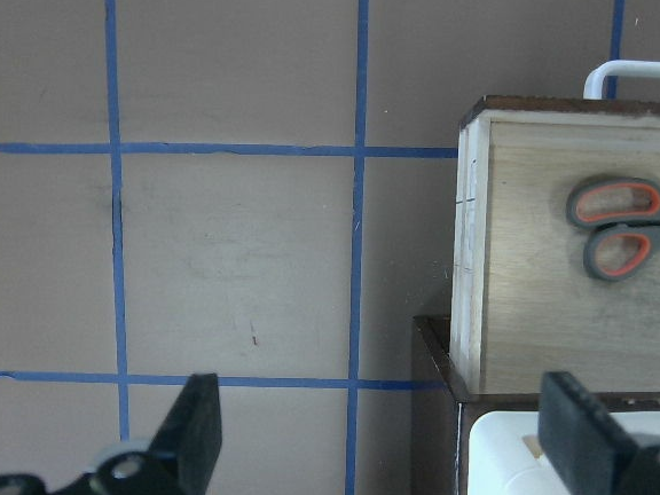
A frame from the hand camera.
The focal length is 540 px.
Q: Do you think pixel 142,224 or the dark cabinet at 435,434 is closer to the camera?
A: Measured from the camera, the closer of pixel 142,224 and the dark cabinet at 435,434 is the dark cabinet at 435,434.
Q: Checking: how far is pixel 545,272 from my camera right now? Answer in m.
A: Along the camera's viewing axis, pixel 545,272 is 0.408 m out.
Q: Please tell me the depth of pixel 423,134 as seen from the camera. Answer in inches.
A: The camera is separated from pixel 423,134 by 20.4 in.
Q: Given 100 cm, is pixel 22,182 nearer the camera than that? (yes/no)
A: yes
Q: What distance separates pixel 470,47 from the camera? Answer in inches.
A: The distance between the lens and pixel 470,47 is 19.9 in.
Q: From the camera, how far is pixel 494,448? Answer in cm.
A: The distance between the lens and pixel 494,448 is 29.6 cm.
